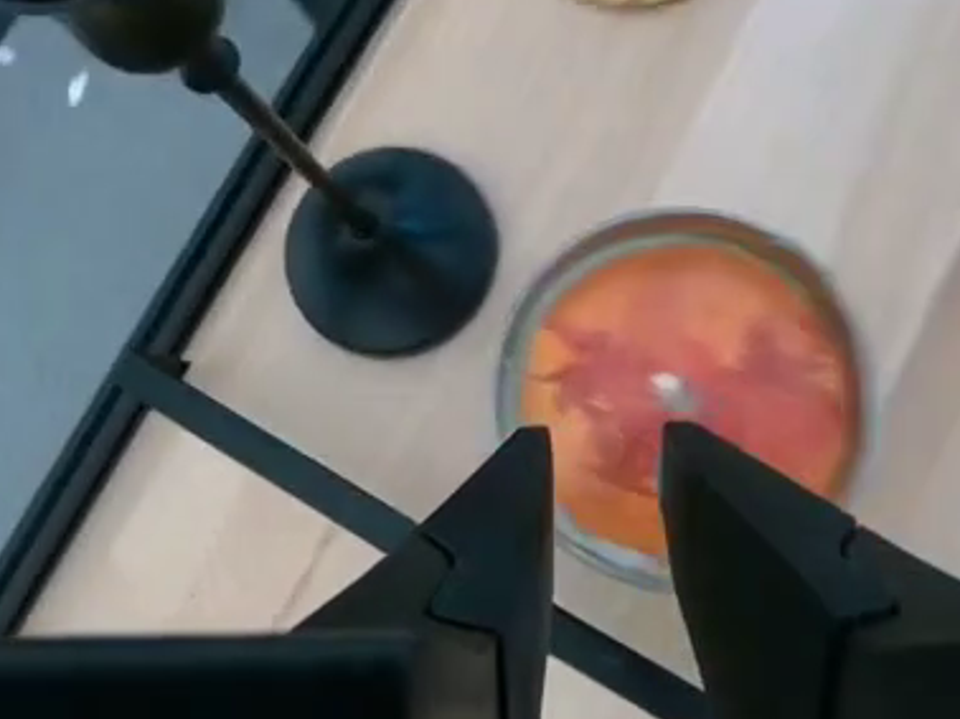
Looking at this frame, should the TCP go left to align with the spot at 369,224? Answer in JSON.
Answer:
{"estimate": true}
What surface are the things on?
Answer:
Pale wood-look surface
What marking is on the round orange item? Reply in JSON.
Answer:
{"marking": "irregular pinkish-red patches"}
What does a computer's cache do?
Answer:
It keeps often-used data close at hand so it can be reached faster.
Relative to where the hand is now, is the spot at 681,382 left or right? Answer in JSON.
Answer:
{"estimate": "right"}
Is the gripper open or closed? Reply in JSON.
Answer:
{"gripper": "open"}
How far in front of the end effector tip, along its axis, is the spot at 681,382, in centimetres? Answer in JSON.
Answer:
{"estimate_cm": 5.9}
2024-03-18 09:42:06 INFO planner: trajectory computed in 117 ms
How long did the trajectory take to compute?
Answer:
117 ms
